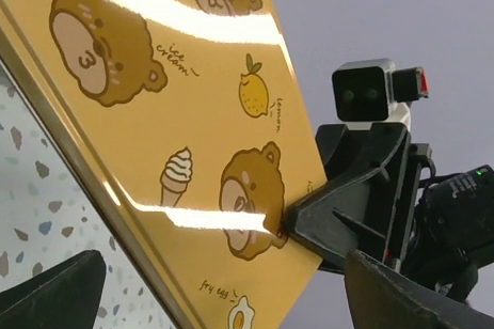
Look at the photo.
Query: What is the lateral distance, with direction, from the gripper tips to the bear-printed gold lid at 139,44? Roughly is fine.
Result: 1 inch left
